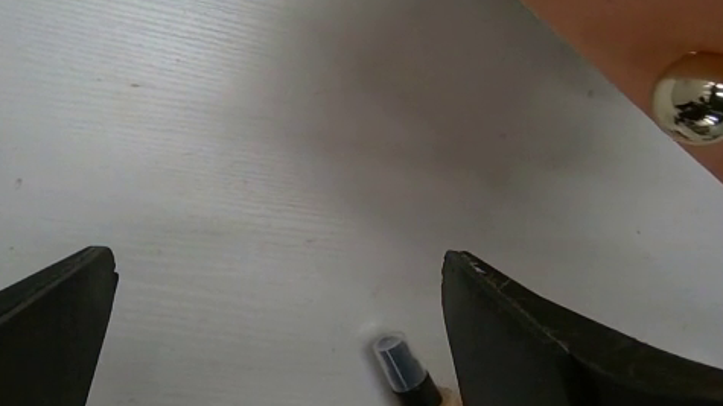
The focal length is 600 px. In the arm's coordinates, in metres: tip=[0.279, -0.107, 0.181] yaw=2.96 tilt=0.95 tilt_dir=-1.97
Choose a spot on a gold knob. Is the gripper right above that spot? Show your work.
Gold knob: pixel (703, 99)
Where the gripper would land: (193, 237)
Error right in the picture ≈ 0.099 m
Error up in the picture ≈ 0.041 m
Picture right, in the arm's axes = (cos(yaw), sin(yaw)) = (cos(2.96), sin(2.96)) = (-0.984, 0.181)
Picture up, in the arm's axes = (-sin(yaw), cos(yaw)) = (-0.181, -0.984)
Move = error right × picture right + error up × picture up = 0.099 × (-0.984, 0.181) + 0.041 × (-0.181, -0.984) = (-0.105, -0.022) m
New position = tip + move = (0.279, -0.107) + (-0.105, -0.022) = (0.174, -0.129) m
Distance to move = √((-0.105)² + (-0.022)²) = 0.107 m
Lined up (within 0.02 m)? 0.107 ≥ 0.02, so no
